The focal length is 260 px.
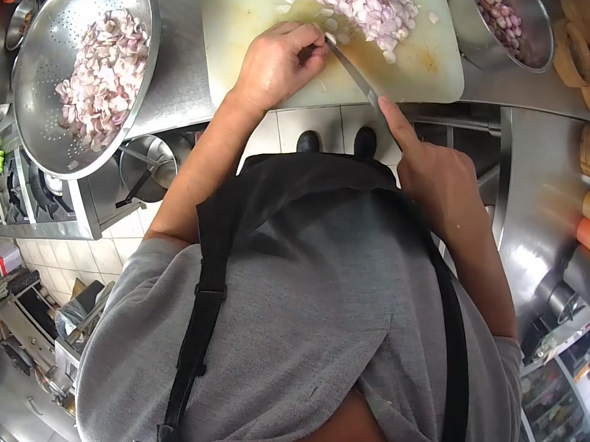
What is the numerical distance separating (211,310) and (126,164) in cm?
83.4

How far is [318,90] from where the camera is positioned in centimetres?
33.3

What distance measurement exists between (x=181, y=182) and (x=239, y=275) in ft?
0.577

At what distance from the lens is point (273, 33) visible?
0.827 feet

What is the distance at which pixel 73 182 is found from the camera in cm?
55.7

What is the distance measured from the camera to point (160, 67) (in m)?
0.359

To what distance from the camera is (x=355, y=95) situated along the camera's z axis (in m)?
0.332

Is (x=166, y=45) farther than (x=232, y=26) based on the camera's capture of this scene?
Yes

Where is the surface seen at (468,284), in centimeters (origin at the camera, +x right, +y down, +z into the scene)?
(18.7, 7.0, 23.2)

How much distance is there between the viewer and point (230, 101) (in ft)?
0.978

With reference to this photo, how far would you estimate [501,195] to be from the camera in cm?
42.7

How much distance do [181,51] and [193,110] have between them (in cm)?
11.1

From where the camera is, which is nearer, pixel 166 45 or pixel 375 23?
pixel 375 23

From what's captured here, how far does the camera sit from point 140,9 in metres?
0.265

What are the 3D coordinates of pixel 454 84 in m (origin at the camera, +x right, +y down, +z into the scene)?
(0.256, -0.205, 0.315)

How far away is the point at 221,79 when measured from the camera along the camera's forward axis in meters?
0.329

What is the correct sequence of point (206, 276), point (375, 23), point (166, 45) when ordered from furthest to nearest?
point (166, 45) → point (375, 23) → point (206, 276)

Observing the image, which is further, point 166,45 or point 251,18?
point 166,45

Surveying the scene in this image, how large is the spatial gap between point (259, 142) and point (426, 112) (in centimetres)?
79.4

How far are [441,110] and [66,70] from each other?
4.224ft

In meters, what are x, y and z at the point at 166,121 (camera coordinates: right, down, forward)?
(-0.215, -0.168, 0.385)

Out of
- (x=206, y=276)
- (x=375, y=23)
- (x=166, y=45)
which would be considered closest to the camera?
(x=206, y=276)

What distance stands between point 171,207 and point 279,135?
101.3 centimetres
